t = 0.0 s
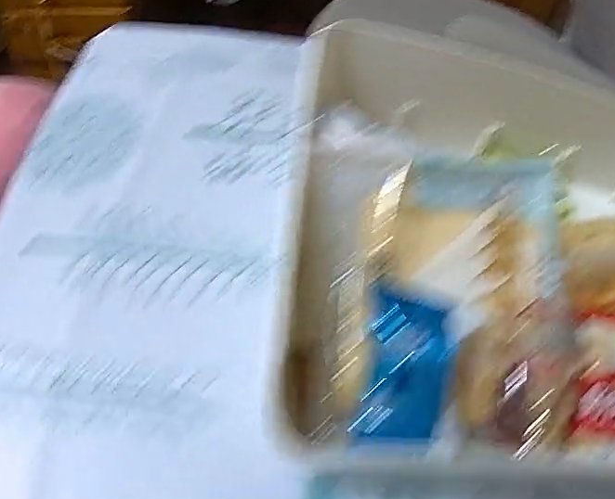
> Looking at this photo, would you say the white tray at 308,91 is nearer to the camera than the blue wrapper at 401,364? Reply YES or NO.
NO
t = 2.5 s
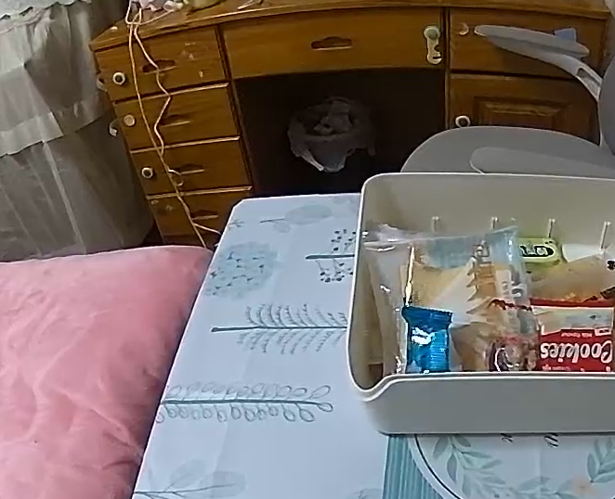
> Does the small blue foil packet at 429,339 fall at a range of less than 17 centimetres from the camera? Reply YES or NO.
NO
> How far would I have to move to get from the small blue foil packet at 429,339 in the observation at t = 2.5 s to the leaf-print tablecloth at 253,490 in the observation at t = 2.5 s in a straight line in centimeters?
18.0 centimetres
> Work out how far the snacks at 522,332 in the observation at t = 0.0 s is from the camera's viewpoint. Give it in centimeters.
24.3 centimetres
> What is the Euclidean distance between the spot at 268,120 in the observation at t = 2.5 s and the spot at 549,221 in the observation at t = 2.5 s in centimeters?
115.5 centimetres
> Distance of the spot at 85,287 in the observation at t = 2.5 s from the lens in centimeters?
86.2 centimetres
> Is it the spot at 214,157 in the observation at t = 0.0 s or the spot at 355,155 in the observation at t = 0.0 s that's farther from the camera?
the spot at 214,157 in the observation at t = 0.0 s
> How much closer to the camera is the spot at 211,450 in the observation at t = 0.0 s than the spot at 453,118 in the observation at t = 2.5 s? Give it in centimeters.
103.6 centimetres
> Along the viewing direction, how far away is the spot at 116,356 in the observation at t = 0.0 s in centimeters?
28.5 centimetres
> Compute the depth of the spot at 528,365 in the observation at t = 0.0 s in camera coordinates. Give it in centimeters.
23.5 centimetres
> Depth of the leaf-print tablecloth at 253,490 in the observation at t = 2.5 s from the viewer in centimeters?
41.5 centimetres
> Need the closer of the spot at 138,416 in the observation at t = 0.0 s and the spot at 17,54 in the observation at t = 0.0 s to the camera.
the spot at 138,416 in the observation at t = 0.0 s
